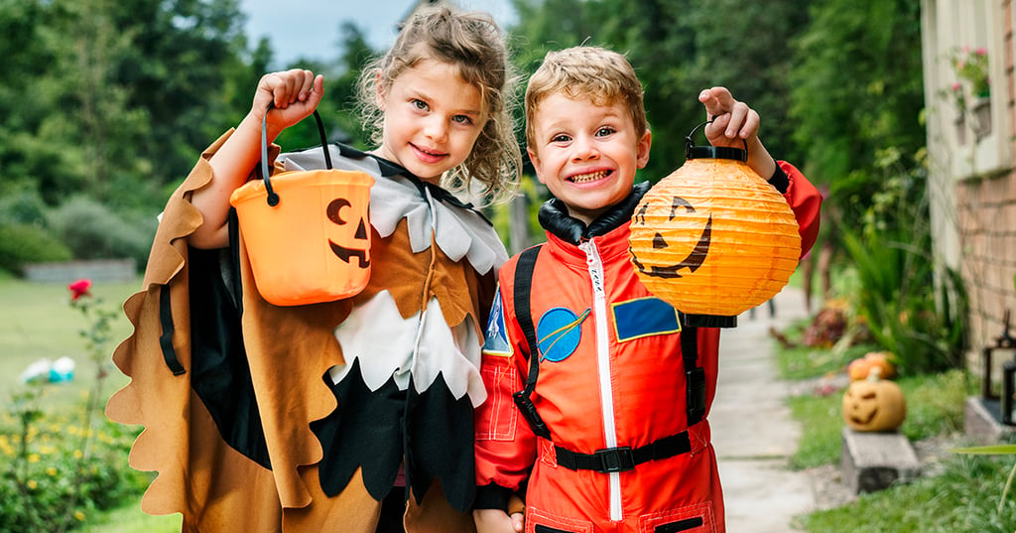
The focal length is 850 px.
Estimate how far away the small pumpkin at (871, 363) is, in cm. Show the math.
Opposite edges: (847, 369), (895, 365)
Physical size ≈ 33.7 cm
Size in pixels = √((895 - 847)² + (369 - 365)²) = 48 px
Depth = focal length × physical size / size in pixels = 850 × 33.7 / 48 = 596.8 cm
